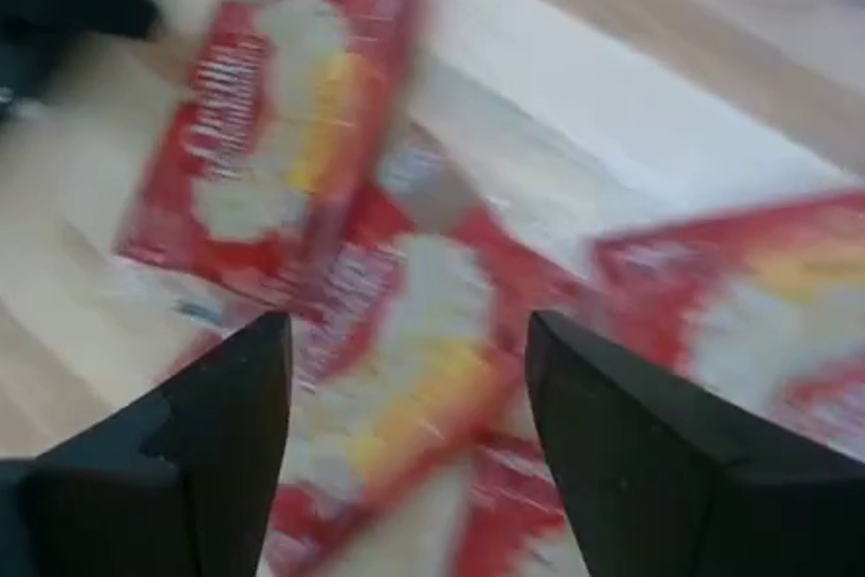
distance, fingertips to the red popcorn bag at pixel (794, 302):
132 millimetres
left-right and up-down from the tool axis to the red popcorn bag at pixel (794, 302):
114 millimetres right, 25 millimetres down
